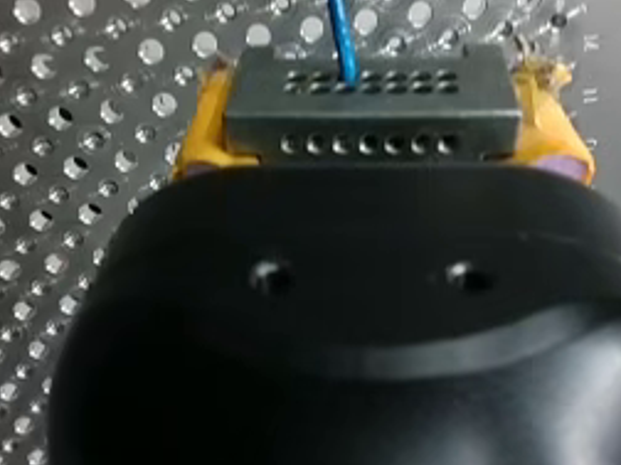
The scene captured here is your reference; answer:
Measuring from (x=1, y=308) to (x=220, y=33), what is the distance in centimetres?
15.5

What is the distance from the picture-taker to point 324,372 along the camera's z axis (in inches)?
2.66

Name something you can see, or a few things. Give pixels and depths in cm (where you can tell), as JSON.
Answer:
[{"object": "grey connector", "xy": [373, 102], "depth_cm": 12.2}, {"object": "blue cable", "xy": [341, 1]}]

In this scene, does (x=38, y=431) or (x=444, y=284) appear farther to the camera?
(x=38, y=431)

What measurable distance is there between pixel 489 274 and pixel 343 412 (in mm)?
21

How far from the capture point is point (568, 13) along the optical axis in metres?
0.272

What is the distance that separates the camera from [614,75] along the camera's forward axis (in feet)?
0.926

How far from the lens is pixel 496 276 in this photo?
2.95 inches

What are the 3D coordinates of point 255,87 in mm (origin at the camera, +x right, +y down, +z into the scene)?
(-9, -25, 125)

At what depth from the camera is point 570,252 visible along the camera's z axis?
78mm

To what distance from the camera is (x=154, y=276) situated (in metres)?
0.078

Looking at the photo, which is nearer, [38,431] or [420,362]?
[420,362]

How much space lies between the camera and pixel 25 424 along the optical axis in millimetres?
356

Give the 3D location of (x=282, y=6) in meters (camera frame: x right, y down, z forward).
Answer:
(-0.010, -0.083, 0.273)

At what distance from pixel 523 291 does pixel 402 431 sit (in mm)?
19

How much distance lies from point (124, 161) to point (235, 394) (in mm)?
244

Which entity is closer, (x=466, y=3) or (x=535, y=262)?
(x=535, y=262)

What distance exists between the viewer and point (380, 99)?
0.400 ft
